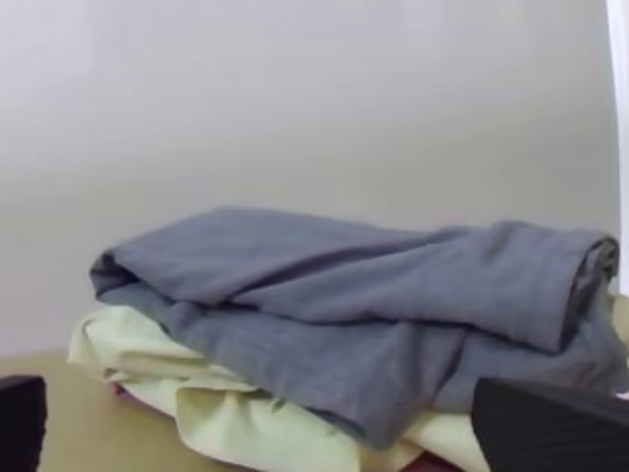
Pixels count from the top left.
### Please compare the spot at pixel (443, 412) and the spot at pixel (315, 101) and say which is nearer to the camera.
spot at pixel (443, 412)

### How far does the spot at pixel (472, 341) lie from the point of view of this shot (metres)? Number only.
0.278

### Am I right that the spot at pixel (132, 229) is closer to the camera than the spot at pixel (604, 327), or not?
no

